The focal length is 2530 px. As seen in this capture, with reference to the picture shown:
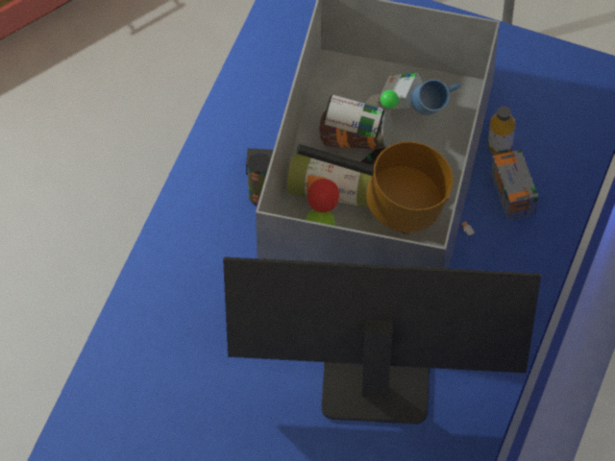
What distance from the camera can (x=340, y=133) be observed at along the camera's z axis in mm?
5503

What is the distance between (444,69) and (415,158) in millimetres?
365

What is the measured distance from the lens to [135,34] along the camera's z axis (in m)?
6.819

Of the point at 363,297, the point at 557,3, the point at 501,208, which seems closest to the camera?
the point at 363,297

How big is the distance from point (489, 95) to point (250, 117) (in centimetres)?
53.7

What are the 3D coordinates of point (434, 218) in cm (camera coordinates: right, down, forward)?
(26.8, -2.5, 533.3)

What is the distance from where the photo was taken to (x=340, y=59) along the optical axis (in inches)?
224.61

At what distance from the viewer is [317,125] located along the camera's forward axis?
5607 millimetres

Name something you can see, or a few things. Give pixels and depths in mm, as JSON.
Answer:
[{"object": "bottle", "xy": [502, 132], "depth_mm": 5491}, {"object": "box", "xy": [514, 185], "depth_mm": 5436}]

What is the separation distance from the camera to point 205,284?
212.14 inches

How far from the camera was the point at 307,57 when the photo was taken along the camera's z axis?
18.144 feet

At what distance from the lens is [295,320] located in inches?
198.47

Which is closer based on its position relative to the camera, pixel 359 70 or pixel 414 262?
pixel 414 262

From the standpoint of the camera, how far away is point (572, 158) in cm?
556.4

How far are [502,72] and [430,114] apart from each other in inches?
10.29

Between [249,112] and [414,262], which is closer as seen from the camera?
[414,262]

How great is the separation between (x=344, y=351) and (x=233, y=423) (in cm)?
28.3

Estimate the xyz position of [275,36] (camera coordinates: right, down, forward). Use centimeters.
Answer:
(-7.3, -44.0, 574.2)
